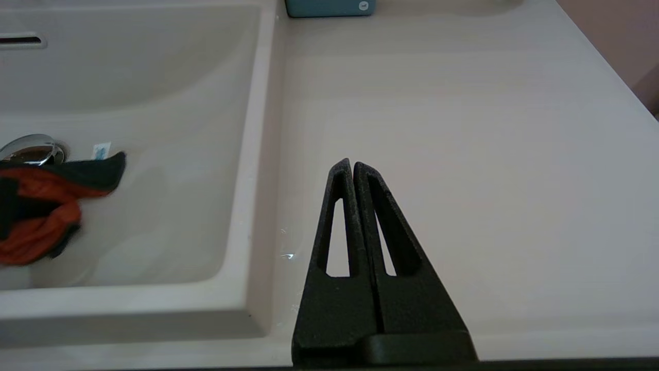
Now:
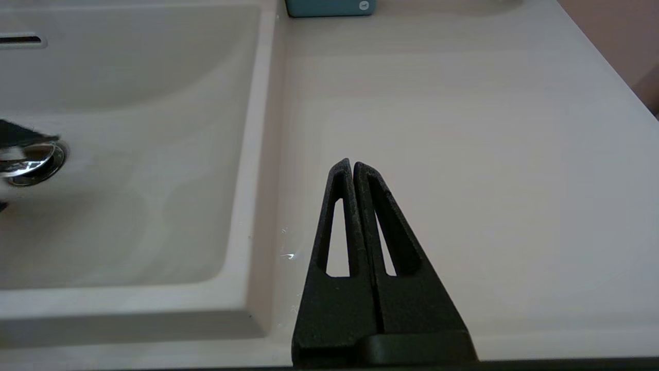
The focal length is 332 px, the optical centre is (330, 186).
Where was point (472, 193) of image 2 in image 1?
[471, 193]
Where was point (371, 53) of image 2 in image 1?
[371, 54]
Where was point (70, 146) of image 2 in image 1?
[69, 145]
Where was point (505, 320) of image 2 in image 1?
[503, 319]
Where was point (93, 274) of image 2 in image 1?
[93, 274]
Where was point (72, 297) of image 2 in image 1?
[72, 297]
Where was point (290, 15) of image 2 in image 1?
[290, 16]
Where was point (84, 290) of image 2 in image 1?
[85, 290]
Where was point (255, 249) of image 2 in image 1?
[254, 249]
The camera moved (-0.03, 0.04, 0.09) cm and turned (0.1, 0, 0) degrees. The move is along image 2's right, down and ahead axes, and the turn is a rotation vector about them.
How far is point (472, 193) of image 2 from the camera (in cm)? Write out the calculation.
In image 1: (471, 193)
Lens distortion: small
Corrected for the turn = (471, 193) rotated by (-0.1, 0, 0) degrees = (471, 194)
Parallax in x = 471 - 472 = -1 px, too small to triangulate
Depth ≈ 29.0 cm
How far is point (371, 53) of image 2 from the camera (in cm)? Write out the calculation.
In image 1: (371, 54)
Lens distortion: small
Corrected for the turn = (371, 54) rotated by (-0.1, 0, 0) degrees = (371, 55)
Parallax in y = 55 - 53 = 2 px, too small to triangulate
Depth ≈ 39.3 cm
